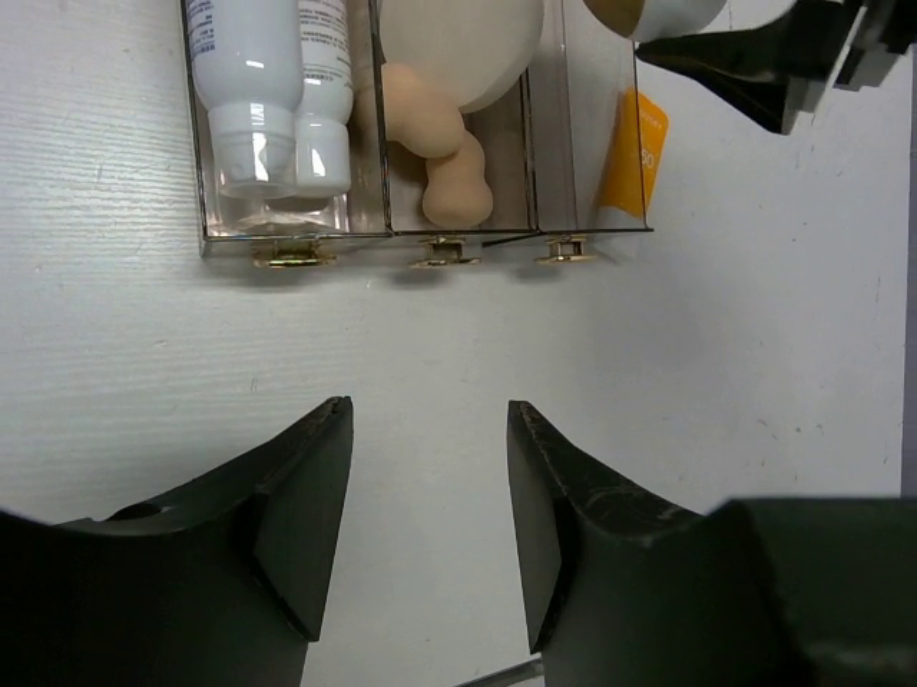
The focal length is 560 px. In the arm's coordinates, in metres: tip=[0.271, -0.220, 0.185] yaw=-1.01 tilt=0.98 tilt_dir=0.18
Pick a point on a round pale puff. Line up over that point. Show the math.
Round pale puff: at (456, 199)
Going straight down, the gripper lands at: (283, 378)
Error right in the picture ≈ 0.081 m
Error up in the picture ≈ 0.095 m
Picture right, in the arm's axes = (cos(yaw), sin(yaw)) = (cos(-1.01), sin(-1.01)) = (0.532, -0.847)
Picture up, in the arm's axes = (-sin(yaw), cos(yaw)) = (0.847, 0.532)
Move = error right · picture right + error up · picture up = 0.081 · (0.532, -0.847) + 0.095 · (0.847, 0.532) = (0.124, -0.018) m
Goal = tip + move = (0.271, -0.220) + (0.124, -0.018) = (0.395, -0.238) m
Length of the move = √(0.124² + (-0.018)²) = 0.125 m
Lined up already (within 0.02 m)? 0.125 ≥ 0.02, so no
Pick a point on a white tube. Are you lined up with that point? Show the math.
White tube: at (244, 42)
Going straight down, the gripper lands at: (283, 378)
Error right in the picture ≈ -0.033 m
Error up in the picture ≈ 0.133 m
Picture right, in the arm's axes = (cos(yaw), sin(yaw)) = (cos(-1.01), sin(-1.01)) = (0.532, -0.847)
Picture up, in the arm's axes = (-sin(yaw), cos(yaw)) = (0.847, 0.532)
Move = error right · picture right + error up · picture up = -0.033 · (0.532, -0.847) + 0.133 · (0.847, 0.532) = (0.095, 0.099) m
Goal = tip + move = (0.271, -0.220) + (0.095, 0.099) = (0.366, -0.121) m
Length of the move = √(0.095² + 0.099²) = 0.137 m
Lined up (within 0.02 m)? 0.137 ≥ 0.02, so no
